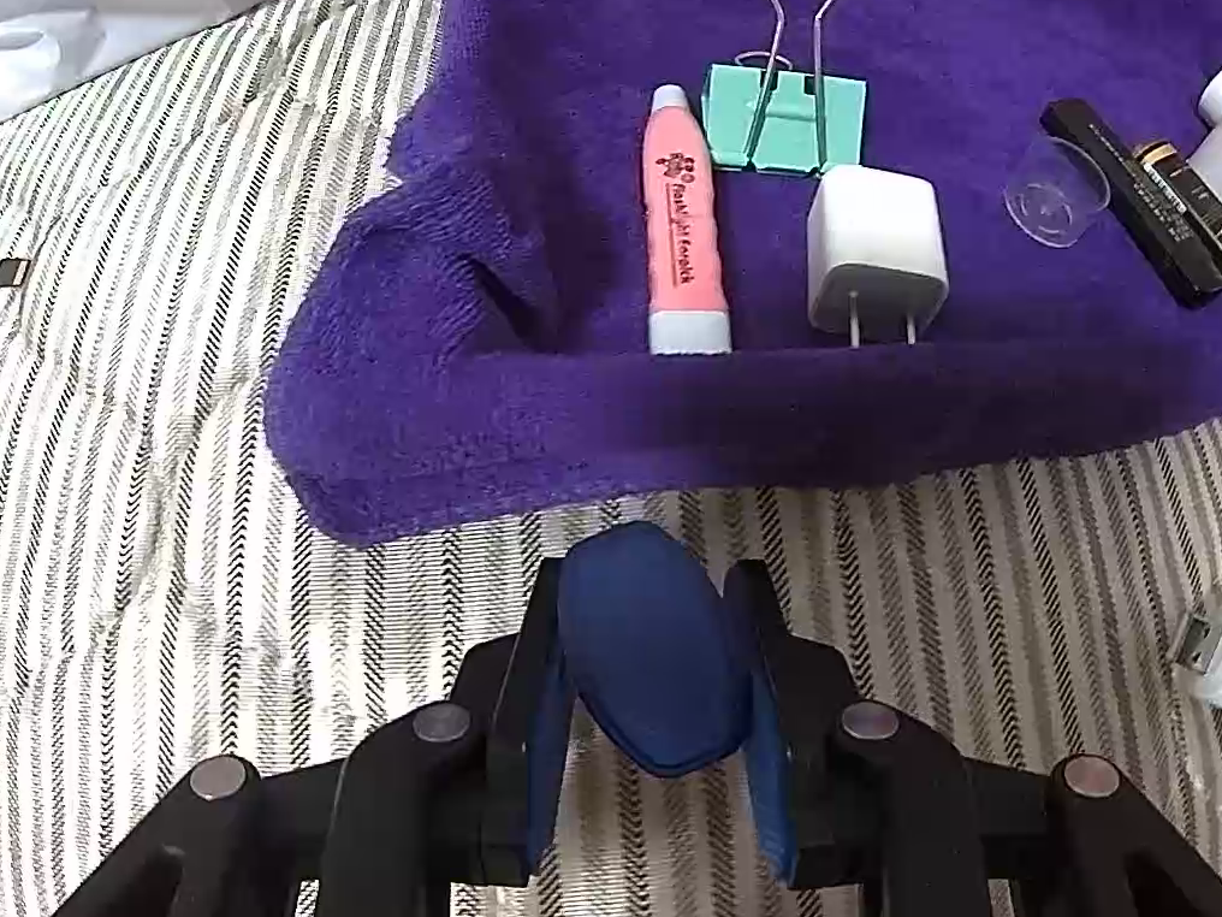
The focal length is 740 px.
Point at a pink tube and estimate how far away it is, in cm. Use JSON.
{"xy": [683, 228], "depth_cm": 15.8}
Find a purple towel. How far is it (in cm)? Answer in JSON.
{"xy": [543, 390], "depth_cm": 11.5}
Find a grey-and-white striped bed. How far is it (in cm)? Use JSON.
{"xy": [98, 402], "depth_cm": 14.9}
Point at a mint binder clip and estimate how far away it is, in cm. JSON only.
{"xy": [786, 125], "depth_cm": 17.7}
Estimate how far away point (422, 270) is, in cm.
12.1
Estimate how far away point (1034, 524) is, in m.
0.15
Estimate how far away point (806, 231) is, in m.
0.17
